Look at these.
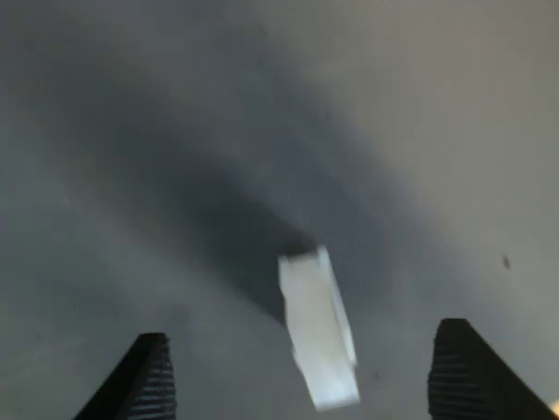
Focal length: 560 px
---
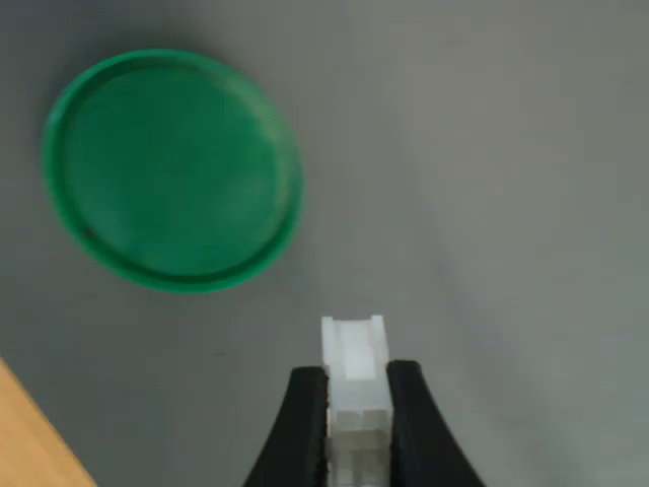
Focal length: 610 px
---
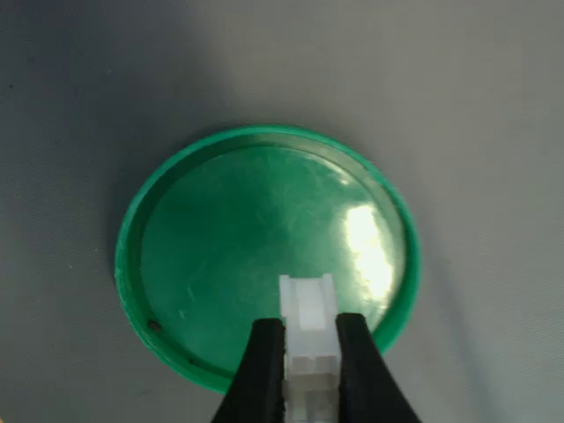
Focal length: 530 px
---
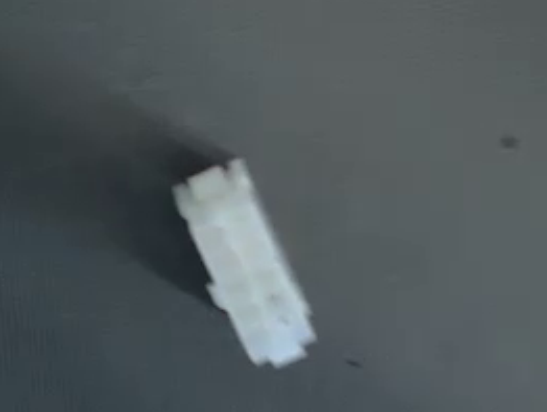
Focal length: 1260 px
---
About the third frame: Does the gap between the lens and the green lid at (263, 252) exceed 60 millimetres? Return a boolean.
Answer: true
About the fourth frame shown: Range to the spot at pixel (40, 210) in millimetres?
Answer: 199
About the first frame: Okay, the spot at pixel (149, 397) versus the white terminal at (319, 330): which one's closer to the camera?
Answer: white terminal at (319, 330)
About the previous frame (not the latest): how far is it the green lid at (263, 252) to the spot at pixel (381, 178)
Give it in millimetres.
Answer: 40
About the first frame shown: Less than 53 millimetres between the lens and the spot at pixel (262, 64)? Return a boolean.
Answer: false
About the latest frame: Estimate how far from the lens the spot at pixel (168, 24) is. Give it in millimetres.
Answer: 195
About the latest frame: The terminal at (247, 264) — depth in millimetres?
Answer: 183
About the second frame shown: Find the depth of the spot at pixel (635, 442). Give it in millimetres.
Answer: 273
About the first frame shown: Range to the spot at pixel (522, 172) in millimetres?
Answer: 126
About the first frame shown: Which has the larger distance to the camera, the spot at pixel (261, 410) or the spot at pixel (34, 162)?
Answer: spot at pixel (261, 410)
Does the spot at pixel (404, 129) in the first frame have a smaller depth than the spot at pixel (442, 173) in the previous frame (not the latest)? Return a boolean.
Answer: true
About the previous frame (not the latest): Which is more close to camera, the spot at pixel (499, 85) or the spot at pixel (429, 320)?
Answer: spot at pixel (499, 85)
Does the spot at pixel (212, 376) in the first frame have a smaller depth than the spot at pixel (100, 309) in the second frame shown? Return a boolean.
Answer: true
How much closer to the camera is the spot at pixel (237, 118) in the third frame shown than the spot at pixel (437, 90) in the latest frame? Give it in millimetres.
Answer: 59
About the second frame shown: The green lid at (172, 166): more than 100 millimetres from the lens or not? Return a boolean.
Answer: true
